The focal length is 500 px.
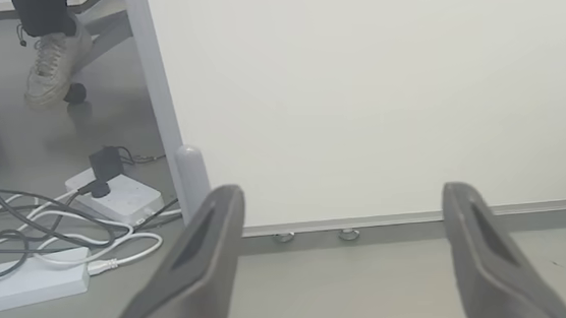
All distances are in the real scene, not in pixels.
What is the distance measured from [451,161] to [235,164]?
0.333m

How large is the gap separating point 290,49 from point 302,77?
4.5cm

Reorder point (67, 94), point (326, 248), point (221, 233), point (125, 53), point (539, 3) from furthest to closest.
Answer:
point (125, 53)
point (67, 94)
point (326, 248)
point (539, 3)
point (221, 233)

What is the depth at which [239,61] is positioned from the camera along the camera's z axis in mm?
682

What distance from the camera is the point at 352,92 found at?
703mm

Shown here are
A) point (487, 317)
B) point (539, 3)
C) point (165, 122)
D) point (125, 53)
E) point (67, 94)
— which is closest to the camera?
point (487, 317)

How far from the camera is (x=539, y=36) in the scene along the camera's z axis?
2.104 ft

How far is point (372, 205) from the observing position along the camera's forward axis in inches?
32.24

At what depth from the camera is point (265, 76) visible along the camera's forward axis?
69.5 centimetres

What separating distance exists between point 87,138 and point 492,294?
4.627 feet

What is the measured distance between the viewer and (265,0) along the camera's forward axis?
634 millimetres

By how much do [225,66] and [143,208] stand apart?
47.4 centimetres

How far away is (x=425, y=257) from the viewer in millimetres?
828

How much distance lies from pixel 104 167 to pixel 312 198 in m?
0.529

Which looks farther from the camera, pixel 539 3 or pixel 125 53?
pixel 125 53

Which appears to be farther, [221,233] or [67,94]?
[67,94]

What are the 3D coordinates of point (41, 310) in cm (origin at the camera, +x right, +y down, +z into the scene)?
(-38.4, 24.2, 86.8)

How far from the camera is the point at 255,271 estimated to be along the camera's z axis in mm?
863

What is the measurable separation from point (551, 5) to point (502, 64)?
3.95 inches

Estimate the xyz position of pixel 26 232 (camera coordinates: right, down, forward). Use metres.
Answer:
(-0.487, 0.140, 1.037)

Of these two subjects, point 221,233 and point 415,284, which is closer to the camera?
point 221,233

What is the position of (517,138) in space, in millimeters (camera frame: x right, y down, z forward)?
(361, -30, 737)

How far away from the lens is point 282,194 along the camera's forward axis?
31.92 inches
